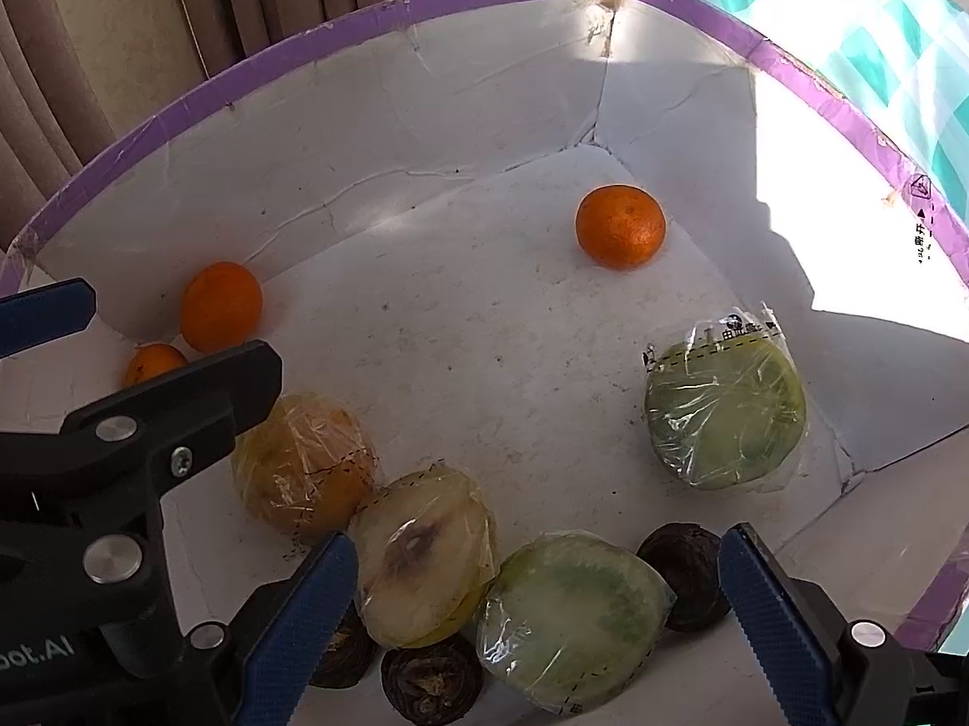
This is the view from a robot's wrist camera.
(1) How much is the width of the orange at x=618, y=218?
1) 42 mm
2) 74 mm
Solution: 1
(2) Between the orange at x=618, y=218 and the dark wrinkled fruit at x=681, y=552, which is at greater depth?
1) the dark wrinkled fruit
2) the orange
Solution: 2
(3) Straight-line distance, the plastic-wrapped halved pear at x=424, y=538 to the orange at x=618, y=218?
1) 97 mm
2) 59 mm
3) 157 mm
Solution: 3
